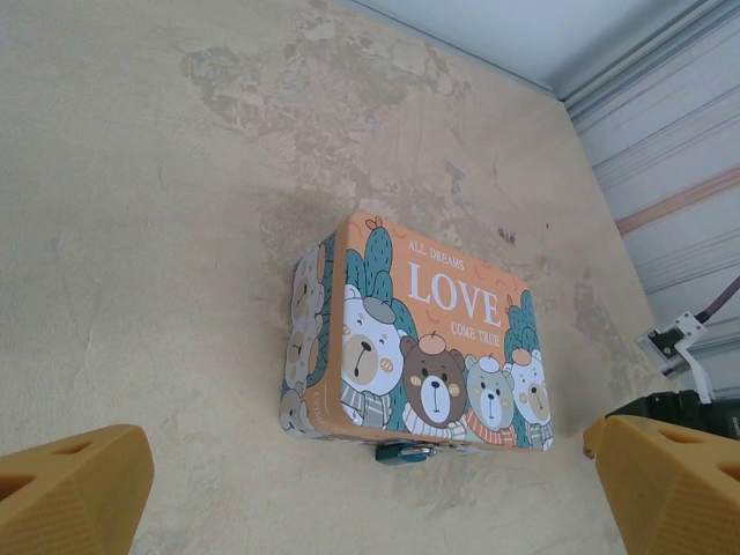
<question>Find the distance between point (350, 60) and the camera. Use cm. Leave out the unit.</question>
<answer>45.6</answer>
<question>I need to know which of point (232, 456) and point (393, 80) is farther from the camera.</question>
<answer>point (393, 80)</answer>
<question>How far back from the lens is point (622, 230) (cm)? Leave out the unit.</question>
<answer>77.1</answer>
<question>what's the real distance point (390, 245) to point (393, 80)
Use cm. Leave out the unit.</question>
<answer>28.5</answer>
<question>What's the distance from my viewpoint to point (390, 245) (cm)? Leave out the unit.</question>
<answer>28.1</answer>
